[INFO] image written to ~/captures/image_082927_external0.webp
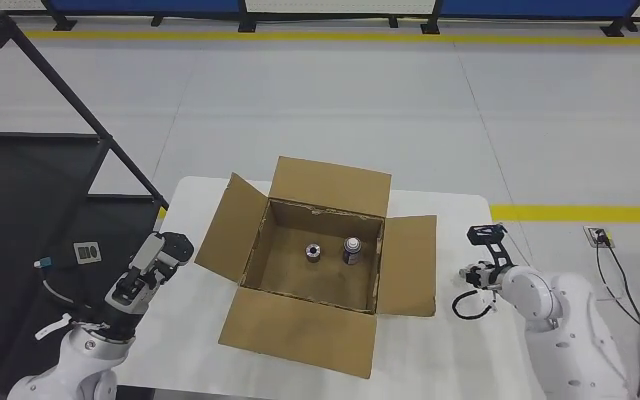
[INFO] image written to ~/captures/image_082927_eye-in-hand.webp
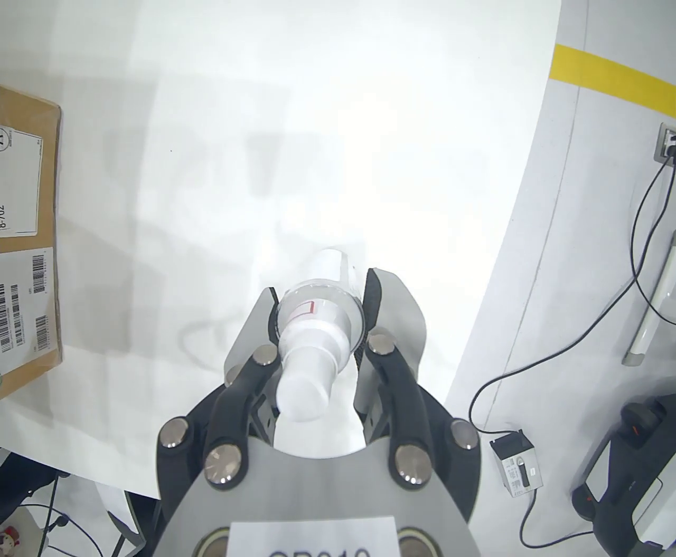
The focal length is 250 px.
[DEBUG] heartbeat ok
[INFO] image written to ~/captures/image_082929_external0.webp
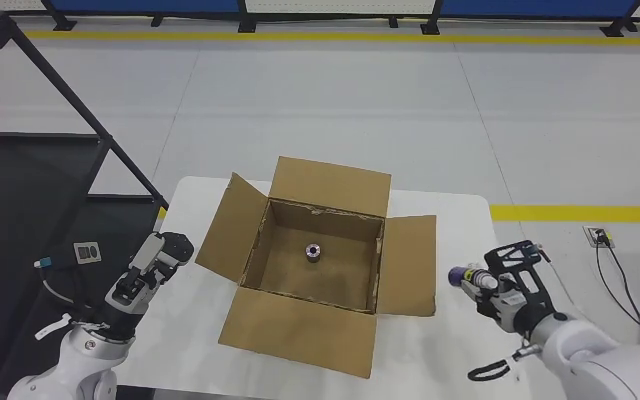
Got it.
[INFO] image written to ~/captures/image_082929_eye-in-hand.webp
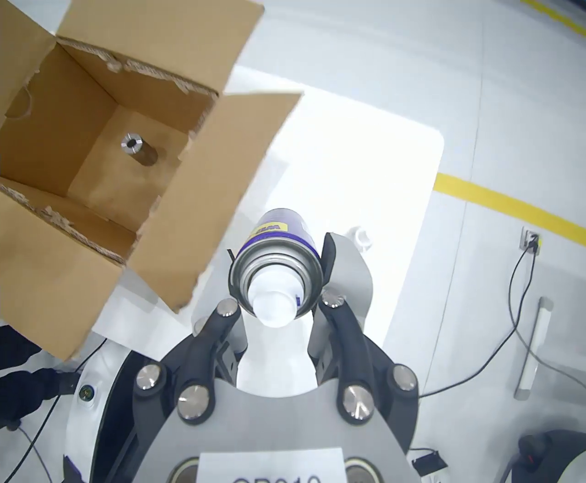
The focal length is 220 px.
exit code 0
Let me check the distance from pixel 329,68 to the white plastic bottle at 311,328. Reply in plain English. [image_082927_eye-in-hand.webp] Looks like 6.9 inches.
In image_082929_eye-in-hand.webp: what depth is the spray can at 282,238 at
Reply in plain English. It's about 3.9 inches away.
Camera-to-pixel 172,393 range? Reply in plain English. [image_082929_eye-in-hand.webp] Its depth is about 2.8 inches.
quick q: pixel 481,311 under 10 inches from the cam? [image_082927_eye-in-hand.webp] Nope.
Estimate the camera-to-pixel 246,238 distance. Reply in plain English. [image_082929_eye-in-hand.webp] 15.9 inches from the camera.
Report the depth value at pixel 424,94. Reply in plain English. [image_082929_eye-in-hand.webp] Depth: 43.9 inches.
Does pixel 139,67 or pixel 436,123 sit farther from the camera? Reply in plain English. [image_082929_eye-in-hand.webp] Pixel 436,123 is the farther one.
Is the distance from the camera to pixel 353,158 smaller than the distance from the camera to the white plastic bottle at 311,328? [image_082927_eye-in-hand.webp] Nope.
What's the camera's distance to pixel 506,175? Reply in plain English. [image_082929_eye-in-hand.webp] It's 41.4 inches away.
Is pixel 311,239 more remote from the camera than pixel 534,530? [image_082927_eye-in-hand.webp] Nope.
